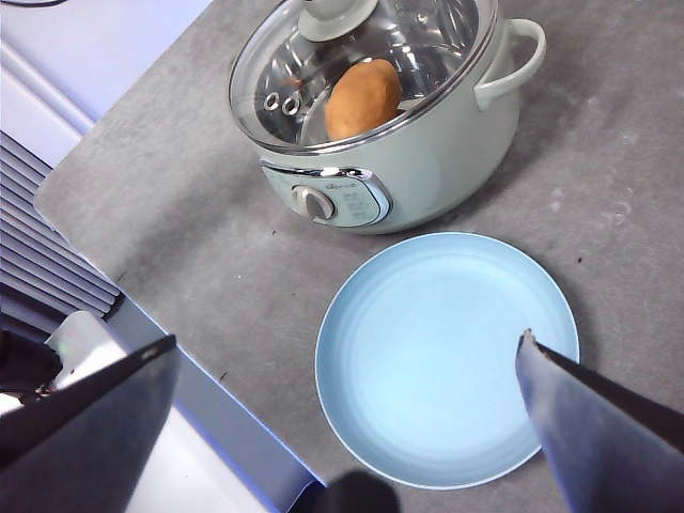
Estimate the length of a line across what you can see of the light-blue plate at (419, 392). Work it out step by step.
Real span ~ 19.9 cm
Edges: (389, 478), (494, 239)
Span in pixels = sqrt((494 - 389)**2 + (478 - 239)**2) = 261 px
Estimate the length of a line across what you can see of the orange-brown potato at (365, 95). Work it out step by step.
Real span ~ 7.3 cm
Edges: (325, 109), (399, 84)
Span in pixels = sqrt((399 - 325)**2 + (109 - 84)**2) = 78 px
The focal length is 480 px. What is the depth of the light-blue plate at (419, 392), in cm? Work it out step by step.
Distance from the camera = focal length * real span / span in pixels = 480 * 19.9 / 261 = 36.6 cm
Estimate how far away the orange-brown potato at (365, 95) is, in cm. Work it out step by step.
Distance from the camera = focal length * real span / span in pixels = 480 * 7.3 / 78 = 44.9 cm
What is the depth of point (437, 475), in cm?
33.6
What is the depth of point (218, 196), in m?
0.597
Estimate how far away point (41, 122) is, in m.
1.334
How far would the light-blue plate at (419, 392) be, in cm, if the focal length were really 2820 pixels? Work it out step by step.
Distance from the camera = focal length * real span / span in pixels = 2820 * 19.9 / 261 = 215.0 cm
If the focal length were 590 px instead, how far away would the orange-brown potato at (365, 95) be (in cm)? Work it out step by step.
Distance from the camera = focal length * real span / span in pixels = 590 * 7.3 / 78 = 55.2 cm
